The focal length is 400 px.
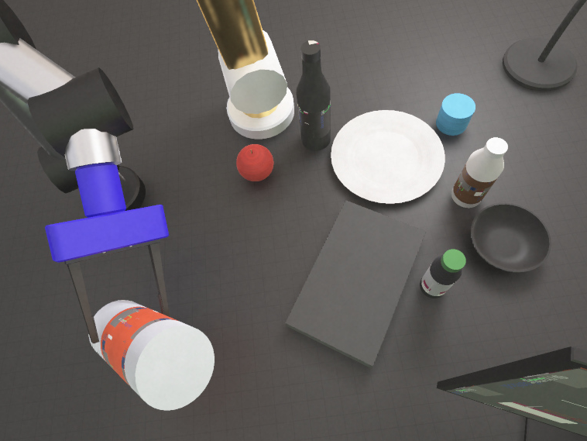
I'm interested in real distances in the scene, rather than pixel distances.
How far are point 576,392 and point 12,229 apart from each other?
0.92 metres

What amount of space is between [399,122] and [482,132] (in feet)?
0.53

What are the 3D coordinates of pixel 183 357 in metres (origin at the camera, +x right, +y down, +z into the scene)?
(-0.120, 0.149, 0.435)

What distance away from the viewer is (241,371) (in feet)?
2.11

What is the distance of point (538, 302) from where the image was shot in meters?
0.65

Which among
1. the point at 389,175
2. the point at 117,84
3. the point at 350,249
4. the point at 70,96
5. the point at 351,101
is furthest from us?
the point at 117,84

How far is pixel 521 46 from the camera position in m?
0.86

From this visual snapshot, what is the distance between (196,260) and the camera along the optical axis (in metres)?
0.73

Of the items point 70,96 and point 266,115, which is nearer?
point 70,96

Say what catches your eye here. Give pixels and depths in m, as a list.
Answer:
- box (356, 282): 0.661 m
- bottle (154, 353): 0.417 m
- cylinder (455, 114): 0.756 m

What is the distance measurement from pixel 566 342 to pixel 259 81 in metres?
0.65

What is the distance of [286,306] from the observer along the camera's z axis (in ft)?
2.24

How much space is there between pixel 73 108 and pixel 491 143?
577mm

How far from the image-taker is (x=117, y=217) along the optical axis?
524 mm

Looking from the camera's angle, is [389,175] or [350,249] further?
[389,175]

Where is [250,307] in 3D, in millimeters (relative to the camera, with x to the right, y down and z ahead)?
(-74, 149, 687)

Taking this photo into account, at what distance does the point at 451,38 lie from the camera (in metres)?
0.91

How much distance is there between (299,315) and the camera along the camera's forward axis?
2.122 ft
